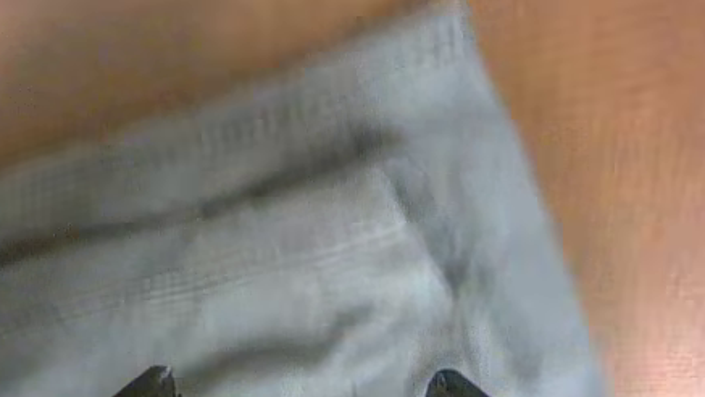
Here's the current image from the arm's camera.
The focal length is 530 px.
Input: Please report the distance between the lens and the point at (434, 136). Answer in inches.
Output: 8.3 inches
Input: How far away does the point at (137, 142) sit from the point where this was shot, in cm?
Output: 25.4 centimeters
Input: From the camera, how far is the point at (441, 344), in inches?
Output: 8.1 inches
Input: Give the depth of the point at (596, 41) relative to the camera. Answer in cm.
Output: 19.4 centimeters
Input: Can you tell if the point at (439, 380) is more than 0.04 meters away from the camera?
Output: yes
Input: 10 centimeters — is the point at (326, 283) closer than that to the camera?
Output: no
